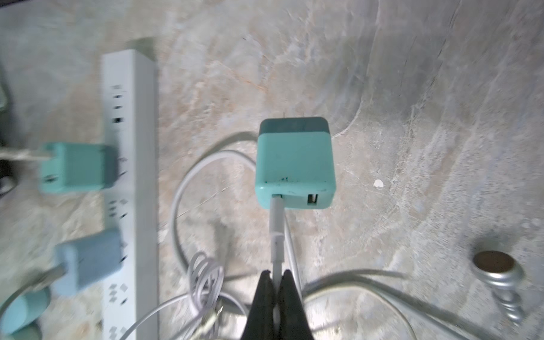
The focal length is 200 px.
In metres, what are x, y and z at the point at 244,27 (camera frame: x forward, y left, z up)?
(0.217, 0.030, 0.144)

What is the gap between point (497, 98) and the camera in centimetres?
17.5

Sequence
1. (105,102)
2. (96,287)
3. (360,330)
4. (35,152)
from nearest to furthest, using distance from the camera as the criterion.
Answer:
1. (35,152)
2. (360,330)
3. (105,102)
4. (96,287)

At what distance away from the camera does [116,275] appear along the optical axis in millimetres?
216

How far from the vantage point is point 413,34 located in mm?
186

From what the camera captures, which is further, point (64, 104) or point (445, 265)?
point (64, 104)

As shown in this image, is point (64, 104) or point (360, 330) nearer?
point (360, 330)

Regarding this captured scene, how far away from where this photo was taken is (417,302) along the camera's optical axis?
0.188 meters

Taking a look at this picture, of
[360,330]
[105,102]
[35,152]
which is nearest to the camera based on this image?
[35,152]

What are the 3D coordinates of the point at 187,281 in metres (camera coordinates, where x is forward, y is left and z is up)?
(0.229, 0.095, -0.117)

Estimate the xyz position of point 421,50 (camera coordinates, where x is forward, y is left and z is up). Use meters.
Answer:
(0.185, -0.139, 0.103)

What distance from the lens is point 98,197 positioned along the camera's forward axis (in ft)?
0.841

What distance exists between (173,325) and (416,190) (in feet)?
0.963

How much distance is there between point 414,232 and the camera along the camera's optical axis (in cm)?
18.7

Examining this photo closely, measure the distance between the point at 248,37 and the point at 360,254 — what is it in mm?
238

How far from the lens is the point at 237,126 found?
0.219m

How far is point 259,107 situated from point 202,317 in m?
0.220

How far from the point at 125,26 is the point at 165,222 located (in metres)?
0.231

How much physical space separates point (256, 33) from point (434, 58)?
174 millimetres

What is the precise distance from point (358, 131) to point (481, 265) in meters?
0.142

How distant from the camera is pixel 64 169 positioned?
0.174 meters

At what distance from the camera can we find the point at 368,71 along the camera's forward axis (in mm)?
193

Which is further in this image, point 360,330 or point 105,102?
point 105,102
